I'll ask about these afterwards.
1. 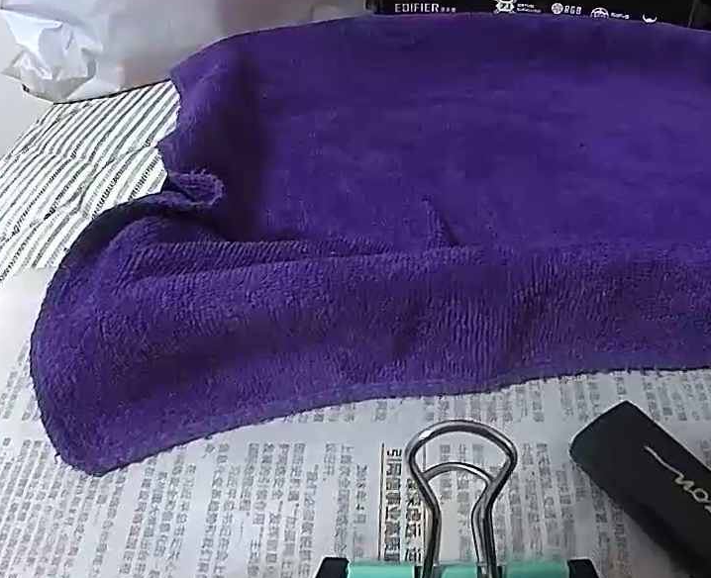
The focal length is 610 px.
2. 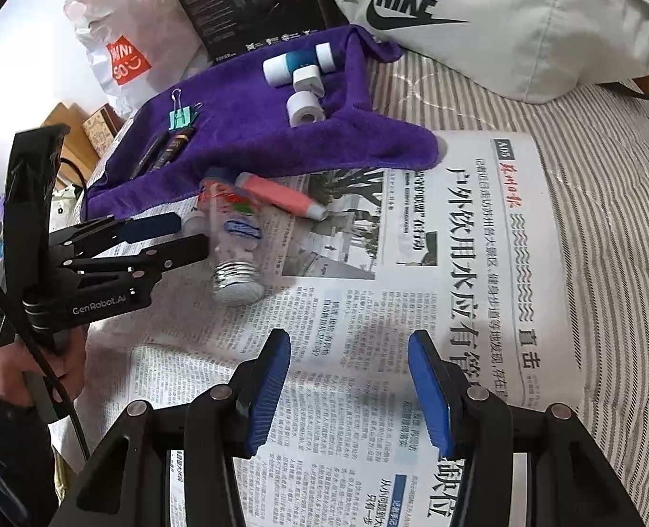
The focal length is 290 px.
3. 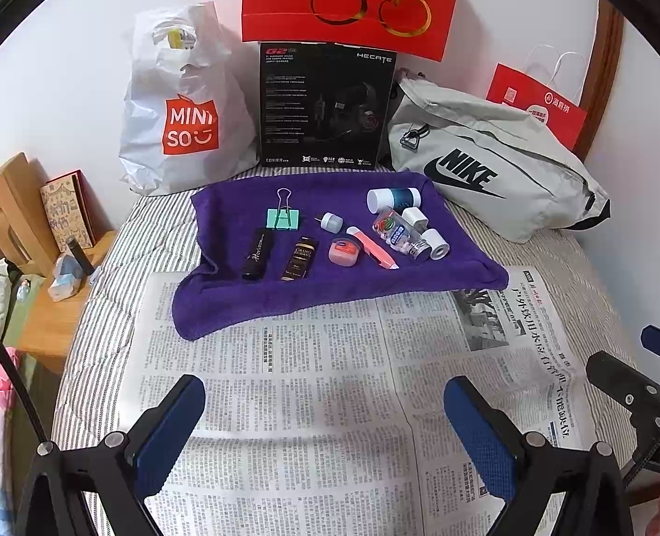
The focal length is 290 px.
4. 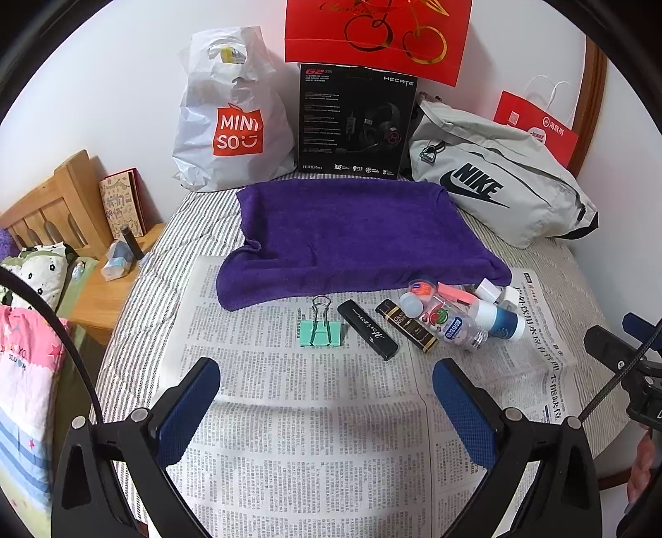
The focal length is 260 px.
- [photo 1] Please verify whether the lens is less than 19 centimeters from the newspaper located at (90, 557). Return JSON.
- {"result": true}
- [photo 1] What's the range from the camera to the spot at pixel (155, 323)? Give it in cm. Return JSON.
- {"result_cm": 13.6}
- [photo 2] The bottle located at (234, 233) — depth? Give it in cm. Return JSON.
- {"result_cm": 17.6}
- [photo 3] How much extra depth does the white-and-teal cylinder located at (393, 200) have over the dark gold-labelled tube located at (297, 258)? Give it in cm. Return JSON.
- {"result_cm": 7.0}
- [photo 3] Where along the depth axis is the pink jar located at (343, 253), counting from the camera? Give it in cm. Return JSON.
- {"result_cm": 33.0}
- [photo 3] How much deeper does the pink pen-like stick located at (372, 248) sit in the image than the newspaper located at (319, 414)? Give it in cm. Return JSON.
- {"result_cm": 12.6}
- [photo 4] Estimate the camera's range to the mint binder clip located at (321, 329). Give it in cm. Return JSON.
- {"result_cm": 25.6}
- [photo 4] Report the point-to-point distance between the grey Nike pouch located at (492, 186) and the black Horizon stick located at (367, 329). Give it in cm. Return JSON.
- {"result_cm": 35.3}
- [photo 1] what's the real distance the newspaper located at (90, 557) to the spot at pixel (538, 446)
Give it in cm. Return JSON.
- {"result_cm": 11.4}
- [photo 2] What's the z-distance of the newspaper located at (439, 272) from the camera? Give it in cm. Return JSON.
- {"result_cm": 15.6}
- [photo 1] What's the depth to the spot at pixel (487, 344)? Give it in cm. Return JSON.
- {"result_cm": 14.3}
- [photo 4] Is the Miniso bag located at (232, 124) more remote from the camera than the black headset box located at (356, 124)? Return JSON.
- {"result": false}
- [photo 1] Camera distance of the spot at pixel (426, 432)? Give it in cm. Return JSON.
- {"result_cm": 14.2}
